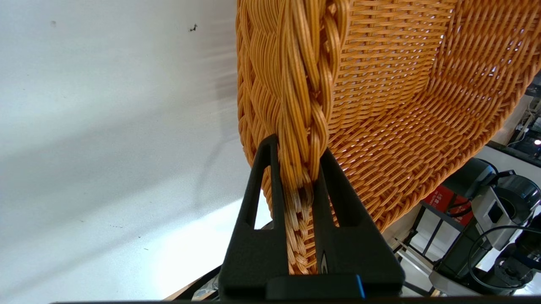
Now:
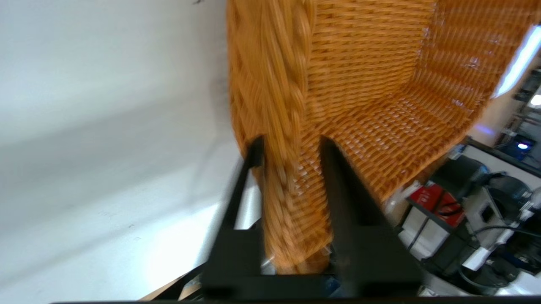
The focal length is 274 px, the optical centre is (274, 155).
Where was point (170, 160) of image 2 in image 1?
[175, 165]
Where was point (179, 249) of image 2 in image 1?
[188, 255]
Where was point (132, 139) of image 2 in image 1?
[136, 145]
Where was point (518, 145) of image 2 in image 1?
[534, 141]
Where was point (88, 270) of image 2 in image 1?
[98, 278]
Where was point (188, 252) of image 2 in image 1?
[197, 258]
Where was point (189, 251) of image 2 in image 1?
[198, 257]
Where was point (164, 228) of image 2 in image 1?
[172, 233]
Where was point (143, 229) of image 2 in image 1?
[151, 235]
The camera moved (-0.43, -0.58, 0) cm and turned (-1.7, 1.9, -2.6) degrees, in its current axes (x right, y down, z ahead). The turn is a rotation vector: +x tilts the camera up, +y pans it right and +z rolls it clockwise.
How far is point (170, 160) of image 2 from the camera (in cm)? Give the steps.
Match in image 1: (175, 165)
Lens distortion: small
Corrected for the turn = (175, 165) rotated by (1.7, -1.9, 2.6) degrees = (164, 152)
Disparity in y = 152 - 160 = -8 px, too small to triangulate
Depth by eye: about 19.7 cm
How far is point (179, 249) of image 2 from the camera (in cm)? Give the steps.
Match in image 1: (188, 255)
Lens distortion: small
Corrected for the turn = (188, 255) rotated by (1.7, -1.9, 2.6) degrees = (175, 243)
Disparity in y = 243 - 249 = -6 px, too small to triangulate
Depth by eye: about 25.4 cm
